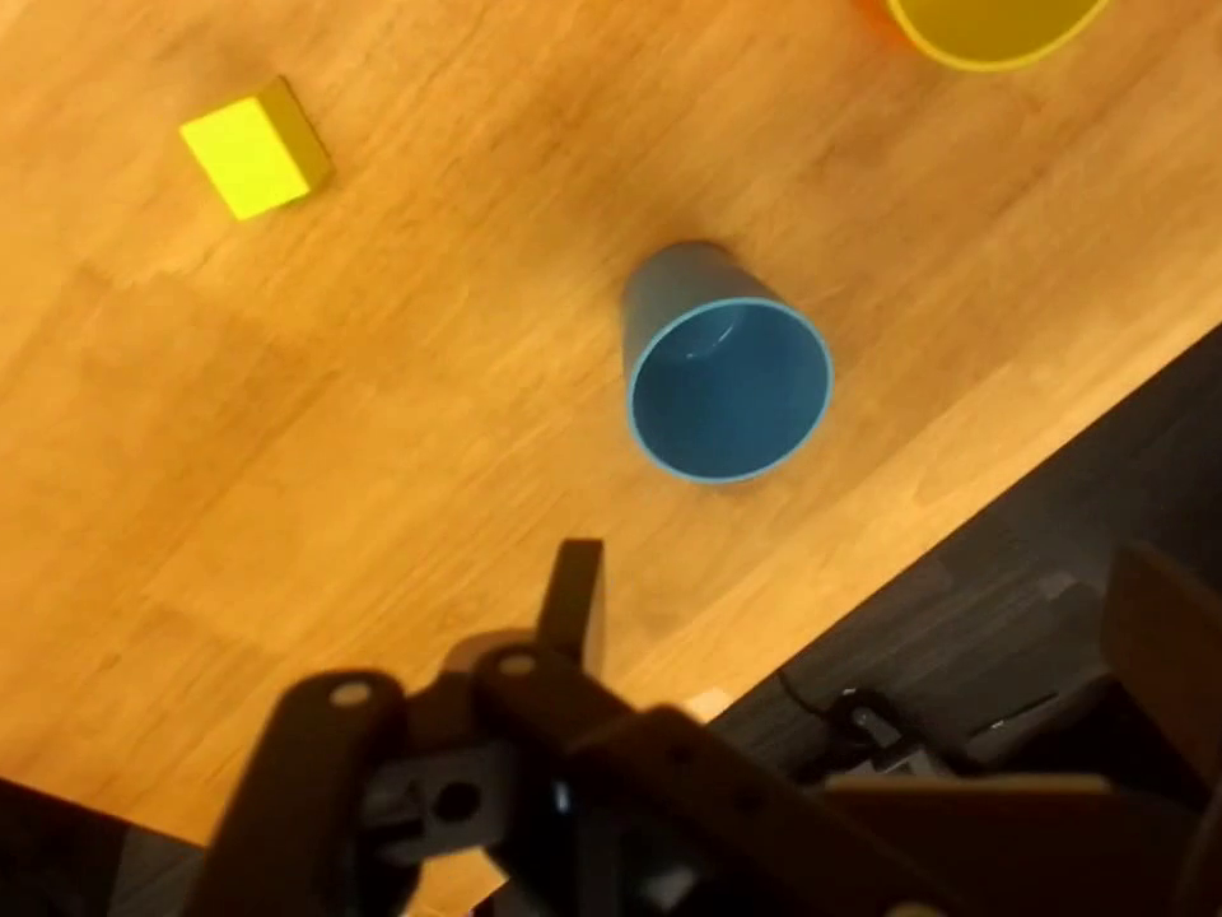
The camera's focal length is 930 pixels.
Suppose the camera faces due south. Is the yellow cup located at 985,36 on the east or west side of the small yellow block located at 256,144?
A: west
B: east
A: west
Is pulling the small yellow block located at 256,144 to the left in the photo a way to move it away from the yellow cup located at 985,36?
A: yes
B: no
A: yes
